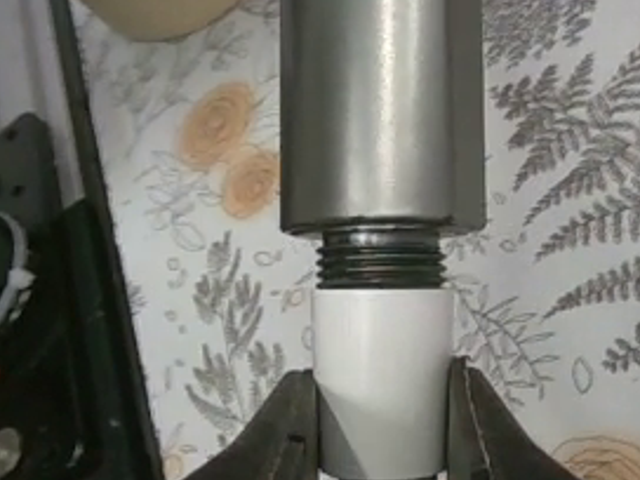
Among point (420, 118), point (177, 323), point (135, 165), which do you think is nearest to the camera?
point (420, 118)

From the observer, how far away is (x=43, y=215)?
394 mm

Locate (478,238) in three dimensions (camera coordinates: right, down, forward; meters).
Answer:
(0.046, 0.000, 0.263)

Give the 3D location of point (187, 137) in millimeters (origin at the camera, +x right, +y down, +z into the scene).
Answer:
(-51, -40, 369)

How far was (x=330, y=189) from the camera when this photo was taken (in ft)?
0.437

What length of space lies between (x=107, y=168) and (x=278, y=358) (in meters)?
0.145

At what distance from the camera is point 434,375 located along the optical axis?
0.136 m

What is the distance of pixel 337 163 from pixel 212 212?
210 millimetres

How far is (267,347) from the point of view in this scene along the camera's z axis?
292 mm

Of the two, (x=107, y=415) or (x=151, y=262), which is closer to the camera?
(x=107, y=415)

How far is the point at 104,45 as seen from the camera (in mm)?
442

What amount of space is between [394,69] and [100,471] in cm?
22.4

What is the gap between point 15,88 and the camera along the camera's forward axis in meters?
0.483

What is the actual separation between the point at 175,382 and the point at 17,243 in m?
0.102

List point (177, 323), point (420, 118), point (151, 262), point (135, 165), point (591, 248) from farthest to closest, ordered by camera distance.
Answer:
point (135, 165) → point (151, 262) → point (177, 323) → point (591, 248) → point (420, 118)

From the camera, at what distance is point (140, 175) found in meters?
0.376

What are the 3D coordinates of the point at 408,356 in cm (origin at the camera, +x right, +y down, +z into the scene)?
(1.3, 1.7, 13.4)

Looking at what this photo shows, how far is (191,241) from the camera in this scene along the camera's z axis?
0.338 m

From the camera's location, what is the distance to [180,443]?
0.294 metres

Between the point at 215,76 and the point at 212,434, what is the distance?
0.507ft

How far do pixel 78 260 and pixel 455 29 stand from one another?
26.7 centimetres

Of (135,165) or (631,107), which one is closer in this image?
(631,107)

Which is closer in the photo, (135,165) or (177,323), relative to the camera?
(177,323)
